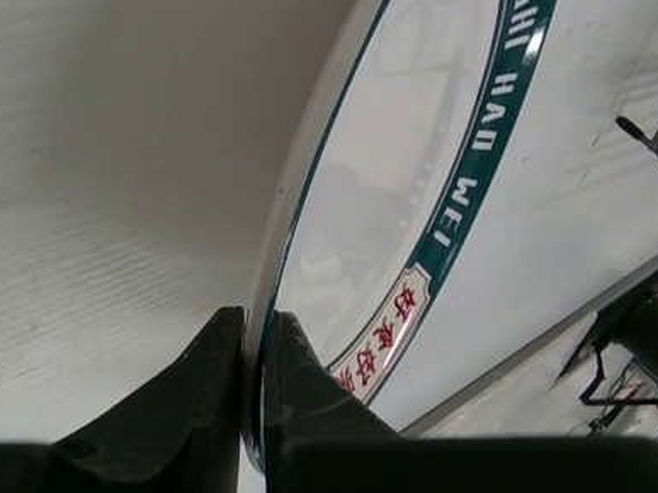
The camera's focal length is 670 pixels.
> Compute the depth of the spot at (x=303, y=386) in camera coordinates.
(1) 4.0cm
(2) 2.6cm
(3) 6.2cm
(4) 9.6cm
(4) 9.6cm
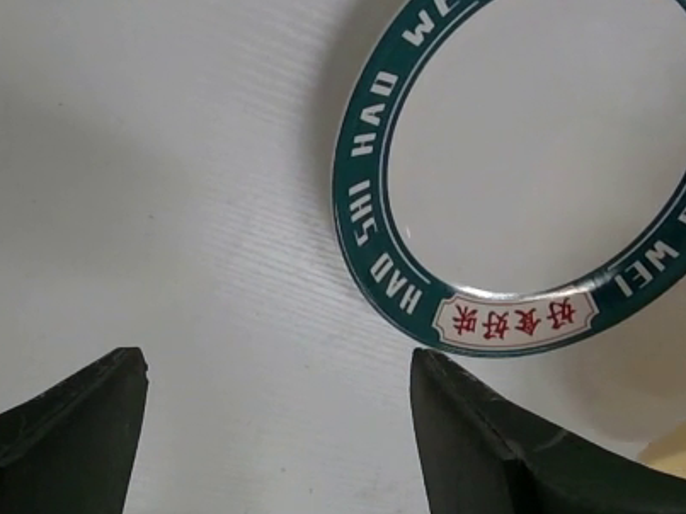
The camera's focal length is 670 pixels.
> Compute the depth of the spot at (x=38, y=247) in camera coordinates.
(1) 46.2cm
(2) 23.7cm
(2) 23.7cm
